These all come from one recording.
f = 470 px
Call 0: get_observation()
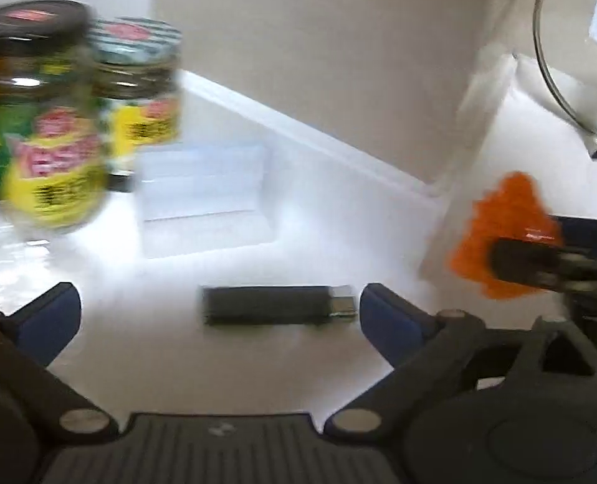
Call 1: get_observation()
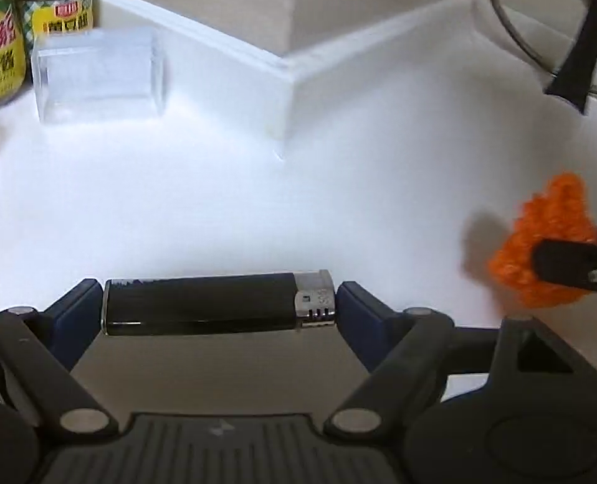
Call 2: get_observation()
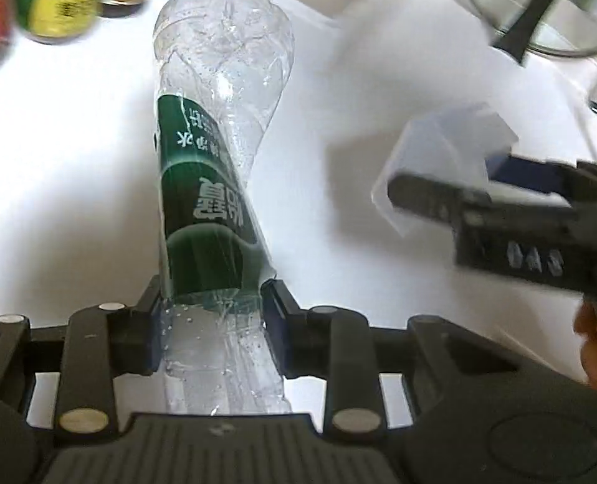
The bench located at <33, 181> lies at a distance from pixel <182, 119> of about 5.1 inches.
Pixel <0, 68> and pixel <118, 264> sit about 7.0 inches from each other.
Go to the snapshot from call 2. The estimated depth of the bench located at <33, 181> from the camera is 8.7 inches.
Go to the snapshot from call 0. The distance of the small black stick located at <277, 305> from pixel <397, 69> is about 5.3 inches.
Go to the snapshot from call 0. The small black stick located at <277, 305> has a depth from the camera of 9.2 inches.
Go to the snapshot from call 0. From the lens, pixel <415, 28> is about 8.2 inches away.
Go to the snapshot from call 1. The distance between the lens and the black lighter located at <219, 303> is 5.7 inches.
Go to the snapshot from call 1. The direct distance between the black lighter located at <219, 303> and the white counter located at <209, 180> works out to 5.0 inches.
